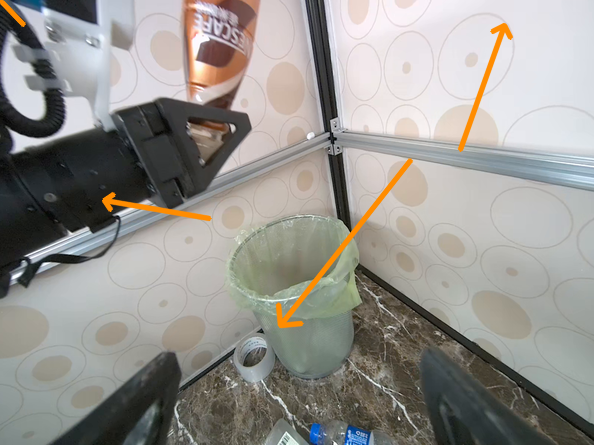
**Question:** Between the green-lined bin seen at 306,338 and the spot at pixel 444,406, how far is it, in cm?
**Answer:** 45.9 centimetres

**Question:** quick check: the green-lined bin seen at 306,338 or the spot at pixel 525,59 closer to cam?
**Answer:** The spot at pixel 525,59

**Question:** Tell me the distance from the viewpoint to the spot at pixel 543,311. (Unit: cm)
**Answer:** 44.2 centimetres

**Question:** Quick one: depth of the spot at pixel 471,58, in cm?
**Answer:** 36.6 centimetres

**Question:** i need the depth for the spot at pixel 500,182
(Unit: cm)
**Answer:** 41.0 centimetres

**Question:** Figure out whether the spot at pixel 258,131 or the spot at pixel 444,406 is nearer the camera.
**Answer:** The spot at pixel 444,406

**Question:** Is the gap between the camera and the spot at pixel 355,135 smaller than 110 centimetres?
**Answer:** Yes

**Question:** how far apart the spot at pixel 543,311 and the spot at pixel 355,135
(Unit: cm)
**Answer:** 48.1 centimetres

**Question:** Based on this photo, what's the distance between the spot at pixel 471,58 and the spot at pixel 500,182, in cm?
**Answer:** 19.1 centimetres

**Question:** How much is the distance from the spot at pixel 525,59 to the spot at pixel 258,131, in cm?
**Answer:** 47.4 centimetres

